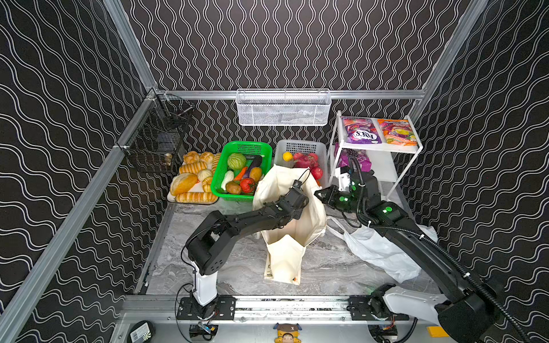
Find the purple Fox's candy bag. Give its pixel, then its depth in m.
(358, 130), 0.806 m
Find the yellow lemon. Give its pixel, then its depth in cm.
(287, 156), 118.2 cm
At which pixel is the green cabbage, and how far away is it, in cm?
(235, 161), 110.0 cm
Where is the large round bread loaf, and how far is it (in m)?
(180, 183), 1.044 m
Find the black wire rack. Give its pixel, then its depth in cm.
(156, 145), 94.4 cm
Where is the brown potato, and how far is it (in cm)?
(232, 187), 100.5 cm
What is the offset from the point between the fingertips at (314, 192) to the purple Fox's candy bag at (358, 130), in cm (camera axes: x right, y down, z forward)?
17.5, -23.3, 4.8
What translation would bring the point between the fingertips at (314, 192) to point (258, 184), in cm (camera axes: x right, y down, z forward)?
-19.8, -2.9, 0.7
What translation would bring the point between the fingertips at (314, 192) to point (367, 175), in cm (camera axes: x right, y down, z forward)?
11.2, -5.6, -18.0
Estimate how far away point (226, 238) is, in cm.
48.2
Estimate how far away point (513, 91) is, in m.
0.59
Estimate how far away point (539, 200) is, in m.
0.52
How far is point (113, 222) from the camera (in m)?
0.72
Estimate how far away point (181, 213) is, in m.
1.01
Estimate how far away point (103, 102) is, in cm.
66.8
